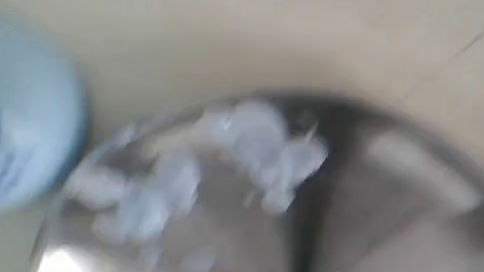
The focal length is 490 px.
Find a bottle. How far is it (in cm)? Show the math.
Location: (36, 95)
Opposite edges: (36, 36), (36, 196)
Size in the image = 196 - 36 = 160 px
Actual size ≈ 6.3 cm
Distance = focal length × actual size / size in the image = 490 × 6.3 / 160 = 19.3 cm
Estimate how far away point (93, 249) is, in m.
0.189
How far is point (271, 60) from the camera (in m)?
0.193
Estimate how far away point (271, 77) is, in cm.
19.2
